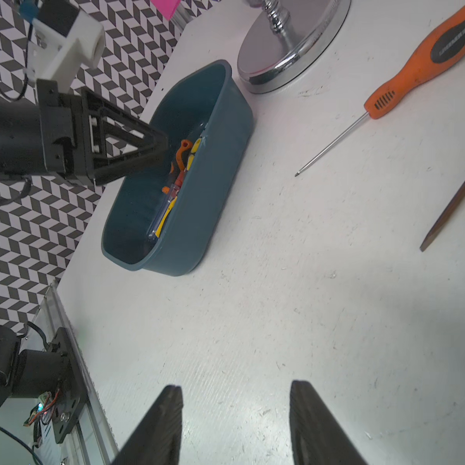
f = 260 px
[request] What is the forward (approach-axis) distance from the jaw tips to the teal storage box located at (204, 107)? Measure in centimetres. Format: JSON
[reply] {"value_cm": 34}
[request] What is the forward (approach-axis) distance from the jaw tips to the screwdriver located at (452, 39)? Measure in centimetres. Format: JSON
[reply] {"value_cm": 14}
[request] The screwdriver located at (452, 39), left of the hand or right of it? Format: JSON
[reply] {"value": "right"}
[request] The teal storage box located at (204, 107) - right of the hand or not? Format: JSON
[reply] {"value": false}
